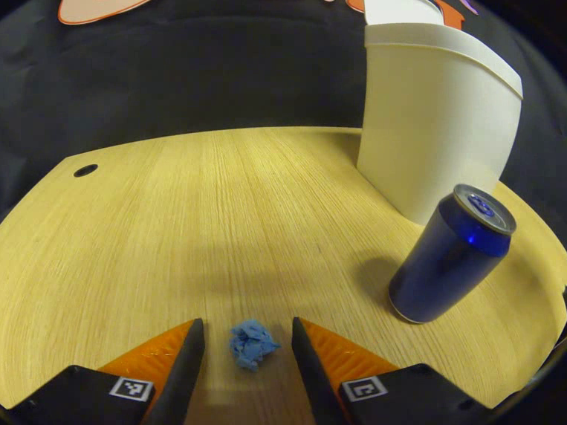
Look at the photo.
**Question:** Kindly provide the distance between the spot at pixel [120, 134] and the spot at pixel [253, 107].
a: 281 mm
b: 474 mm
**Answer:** a

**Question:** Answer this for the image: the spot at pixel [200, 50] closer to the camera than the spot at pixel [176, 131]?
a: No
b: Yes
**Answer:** b

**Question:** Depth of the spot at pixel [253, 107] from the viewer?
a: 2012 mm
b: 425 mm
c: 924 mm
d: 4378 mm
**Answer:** b

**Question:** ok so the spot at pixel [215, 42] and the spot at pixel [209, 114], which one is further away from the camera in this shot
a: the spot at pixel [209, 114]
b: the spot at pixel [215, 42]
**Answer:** a

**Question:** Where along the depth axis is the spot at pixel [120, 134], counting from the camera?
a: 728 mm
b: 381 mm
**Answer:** b

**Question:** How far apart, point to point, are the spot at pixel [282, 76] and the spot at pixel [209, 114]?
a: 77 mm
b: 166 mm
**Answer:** b

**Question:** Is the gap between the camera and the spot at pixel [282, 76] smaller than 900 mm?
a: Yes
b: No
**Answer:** a

